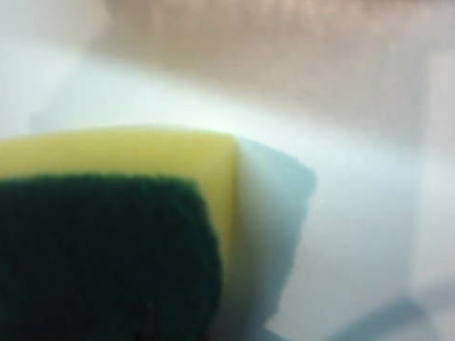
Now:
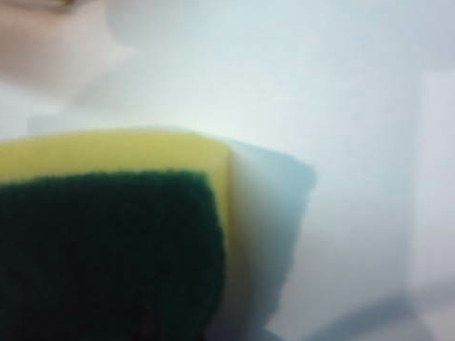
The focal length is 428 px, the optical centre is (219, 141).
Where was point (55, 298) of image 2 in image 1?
moved
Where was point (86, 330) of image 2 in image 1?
moved
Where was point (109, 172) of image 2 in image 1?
moved
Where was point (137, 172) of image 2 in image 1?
moved
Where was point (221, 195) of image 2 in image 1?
moved
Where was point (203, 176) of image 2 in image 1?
moved
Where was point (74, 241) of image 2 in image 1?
moved
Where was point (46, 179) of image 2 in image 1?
moved
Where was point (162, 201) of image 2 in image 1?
moved
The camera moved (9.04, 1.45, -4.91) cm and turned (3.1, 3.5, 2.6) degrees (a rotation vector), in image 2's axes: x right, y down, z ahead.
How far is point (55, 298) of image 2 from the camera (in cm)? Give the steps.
In image 1: it moved, so can't triangulate
Depth by eye: about 12.1 cm
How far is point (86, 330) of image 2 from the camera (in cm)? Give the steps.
In image 1: it moved, so can't triangulate
Depth by eye: about 12.1 cm
